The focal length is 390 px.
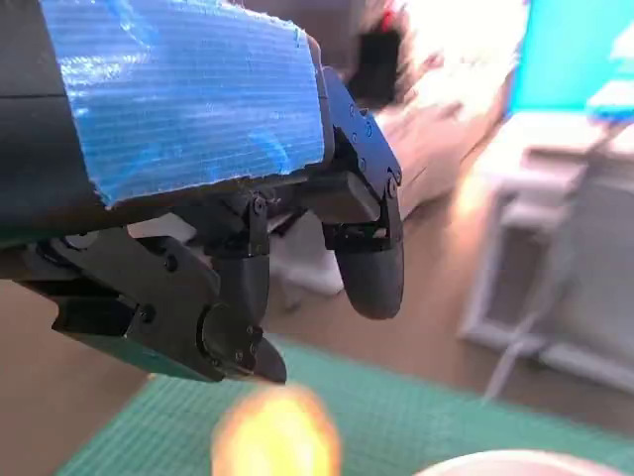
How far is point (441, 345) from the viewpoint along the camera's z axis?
146.1 cm

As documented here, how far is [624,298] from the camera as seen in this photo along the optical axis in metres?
0.793

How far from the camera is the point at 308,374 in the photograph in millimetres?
386

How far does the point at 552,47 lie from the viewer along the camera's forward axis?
35.31 inches

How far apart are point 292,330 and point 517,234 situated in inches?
33.95

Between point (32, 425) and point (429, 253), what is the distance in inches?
71.61

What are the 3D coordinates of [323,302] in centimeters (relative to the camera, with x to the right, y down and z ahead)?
(3.2, 26.7, 166.4)

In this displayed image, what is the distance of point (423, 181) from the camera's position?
2514 mm

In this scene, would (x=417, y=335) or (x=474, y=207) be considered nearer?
(x=417, y=335)

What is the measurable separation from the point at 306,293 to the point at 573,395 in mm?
1039

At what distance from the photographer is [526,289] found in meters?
1.307

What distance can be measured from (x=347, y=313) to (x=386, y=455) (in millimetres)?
1307

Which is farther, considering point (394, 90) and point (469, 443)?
point (394, 90)

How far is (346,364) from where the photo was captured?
1.312 ft

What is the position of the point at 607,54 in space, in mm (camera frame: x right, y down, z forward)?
(658, -420, 868)

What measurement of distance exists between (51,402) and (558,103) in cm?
154.9

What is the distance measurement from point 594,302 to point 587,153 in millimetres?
414

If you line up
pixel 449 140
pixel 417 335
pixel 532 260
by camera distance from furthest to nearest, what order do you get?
pixel 449 140
pixel 417 335
pixel 532 260

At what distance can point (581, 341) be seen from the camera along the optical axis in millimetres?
888

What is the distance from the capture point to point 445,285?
6.056 feet

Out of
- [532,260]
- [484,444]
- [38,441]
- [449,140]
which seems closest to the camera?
[484,444]

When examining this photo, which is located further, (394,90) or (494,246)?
(394,90)

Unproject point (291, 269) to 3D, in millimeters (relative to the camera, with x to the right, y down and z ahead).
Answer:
(-112, 133, 1807)
